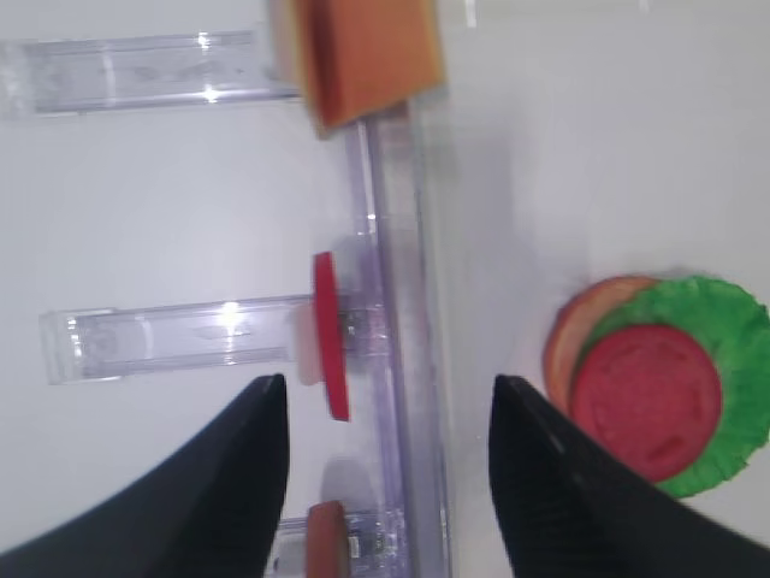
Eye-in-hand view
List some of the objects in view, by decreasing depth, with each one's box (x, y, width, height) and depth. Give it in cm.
clear acrylic rack: [0, 29, 449, 549]; 34.0 cm
red tomato slice: [543, 276, 114, 137]; 31.8 cm
green lettuce leaf: [584, 276, 186, 221]; 30.7 cm
red tomato slice: [570, 325, 152, 157]; 30.4 cm
red tomato slice: [306, 502, 44, 76]; 26.3 cm

